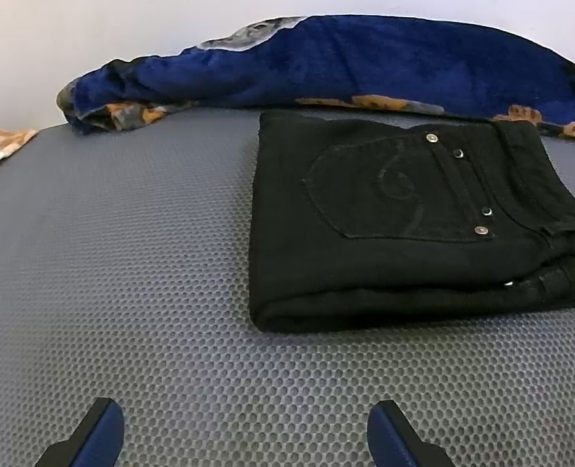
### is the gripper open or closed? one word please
open

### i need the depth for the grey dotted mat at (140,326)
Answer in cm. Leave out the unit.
23.7

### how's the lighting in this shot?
fairly bright and even

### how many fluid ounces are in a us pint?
16 fluid ounces

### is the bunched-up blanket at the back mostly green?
no, the blanket at the back is mostly dark blue.

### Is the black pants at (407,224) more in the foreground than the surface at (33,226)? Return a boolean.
True

